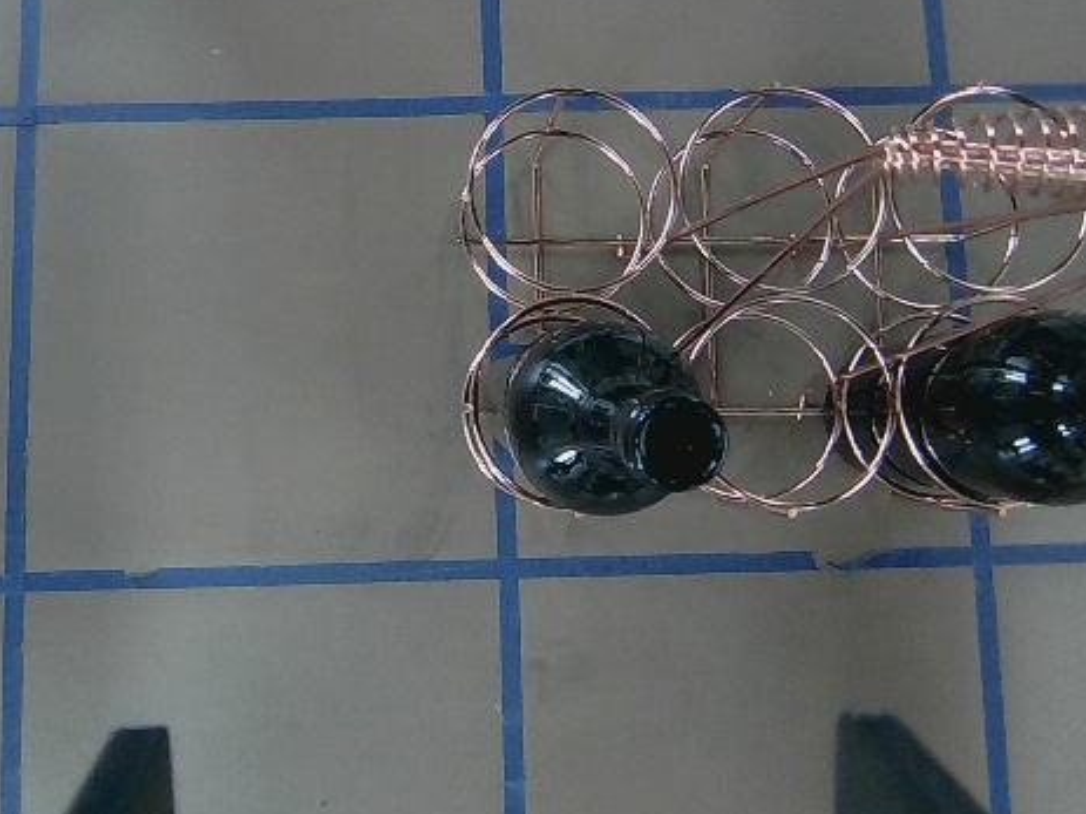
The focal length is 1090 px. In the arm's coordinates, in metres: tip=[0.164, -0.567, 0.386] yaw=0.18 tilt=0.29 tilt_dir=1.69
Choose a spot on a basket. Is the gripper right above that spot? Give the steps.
Basket: pixel (1044, 153)
Spot straight below the gripper: (434, 594)
Gap right in the image ~ 0.129 m
Gap up in the image ~ 0.108 m
Image right, in the arm's axes = (cos(yaw), sin(yaw)) = (cos(0.18), sin(0.18)) = (0.984, 0.179)
Image up, in the arm's axes = (-sin(yaw), cos(yaw)) = (-0.179, 0.984)
Move = gap right * image right + gap up * image up = 0.129 * (0.984, 0.179) + 0.108 * (-0.179, 0.984) = (0.108, 0.129) m
New position = tip + move = (0.164, -0.567) + (0.108, 0.129) = (0.272, -0.438) m
Distance to move = sqrt(0.108**2 + 0.129**2) = 0.168 m
Lined up (within 0.02 m)? 0.168 >= 0.02, so no
